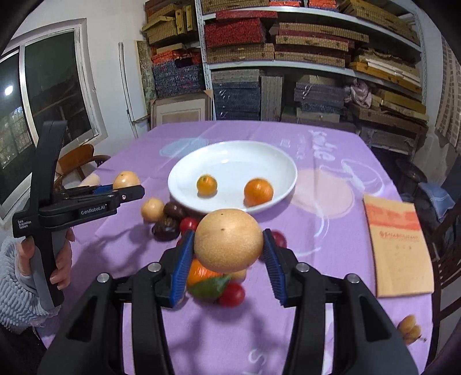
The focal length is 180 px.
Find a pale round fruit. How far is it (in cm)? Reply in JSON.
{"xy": [228, 242], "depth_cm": 10.4}
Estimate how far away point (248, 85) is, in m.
1.21
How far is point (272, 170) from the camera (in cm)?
37.8
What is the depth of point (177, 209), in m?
0.28
